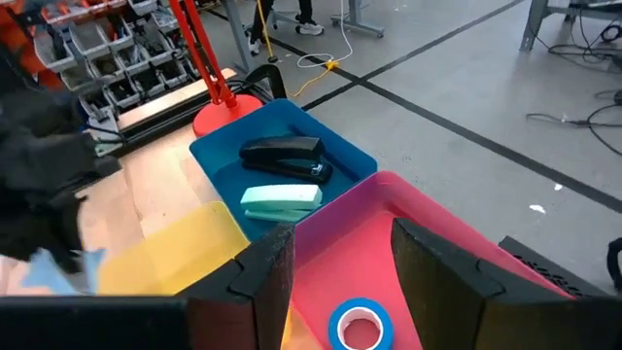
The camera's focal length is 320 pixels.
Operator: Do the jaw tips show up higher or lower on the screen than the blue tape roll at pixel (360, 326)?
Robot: The jaw tips are higher in the camera image.
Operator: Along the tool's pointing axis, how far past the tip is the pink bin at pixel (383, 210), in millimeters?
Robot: 281 millimeters from the fingertips.
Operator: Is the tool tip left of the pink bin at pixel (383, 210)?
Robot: yes
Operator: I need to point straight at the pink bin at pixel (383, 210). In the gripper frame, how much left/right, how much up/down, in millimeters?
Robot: It's 83 millimeters to the right and 132 millimeters down.
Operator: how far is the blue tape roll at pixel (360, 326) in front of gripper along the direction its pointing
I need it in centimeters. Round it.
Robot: About 15 centimeters.
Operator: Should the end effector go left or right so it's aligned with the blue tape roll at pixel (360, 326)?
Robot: Hmm, right.
